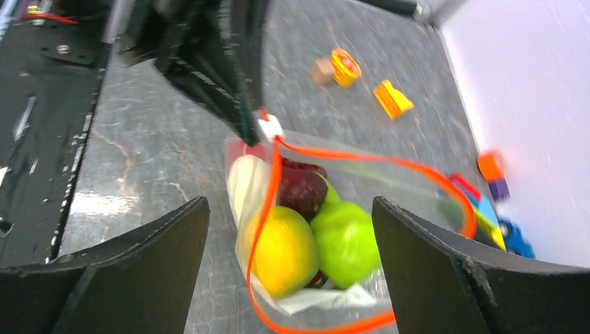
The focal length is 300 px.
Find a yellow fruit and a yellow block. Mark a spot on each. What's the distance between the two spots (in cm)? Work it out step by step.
Yellow fruit: pixel (285, 266), depth ≈ 22.4 cm
Yellow block: pixel (394, 101), depth ≈ 56.5 cm
Difference in the image plane ≈ 27.9 cm
Depth difference = 56.5 - 22.4 = 34.1 cm
Straight-line distance = √(difference in the image plane² + depth difference²) = √(27.9² + 34.1²) = 44.1 cm
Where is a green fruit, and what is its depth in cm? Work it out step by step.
Pixel: (341, 223)
Opposite edges: (337, 203), (354, 282)
Apparent size = √((354 - 337)² + (282 - 203)²) = 81 px
Physical size ≈ 7.0 cm
Depth = focal length × physical size / apparent size = 300 × 7.0 / 81 = 25.9 cm
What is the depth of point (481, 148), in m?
0.651
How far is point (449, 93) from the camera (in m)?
0.691
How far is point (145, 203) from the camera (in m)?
0.364
